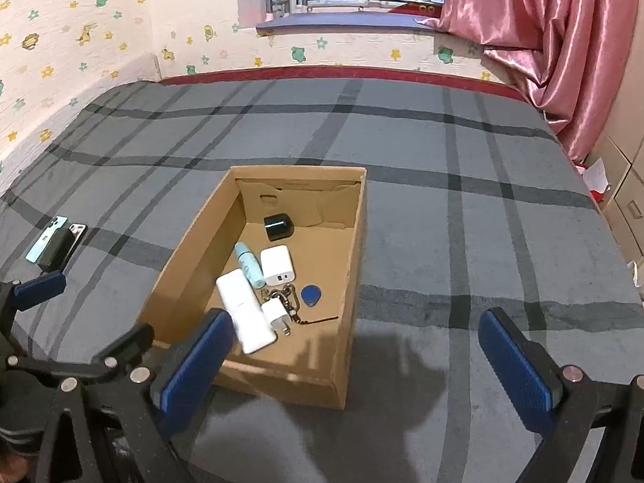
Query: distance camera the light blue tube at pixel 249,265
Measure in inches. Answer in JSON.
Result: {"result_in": 15.9}
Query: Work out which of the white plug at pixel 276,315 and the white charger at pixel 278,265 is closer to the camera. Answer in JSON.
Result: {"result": "white plug"}
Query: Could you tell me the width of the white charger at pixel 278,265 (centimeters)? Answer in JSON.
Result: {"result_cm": 4.5}
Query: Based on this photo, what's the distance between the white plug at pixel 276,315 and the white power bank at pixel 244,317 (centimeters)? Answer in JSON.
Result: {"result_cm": 4.5}
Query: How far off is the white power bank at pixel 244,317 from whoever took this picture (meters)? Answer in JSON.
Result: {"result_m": 0.349}
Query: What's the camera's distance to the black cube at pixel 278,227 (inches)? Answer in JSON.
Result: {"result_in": 17.8}
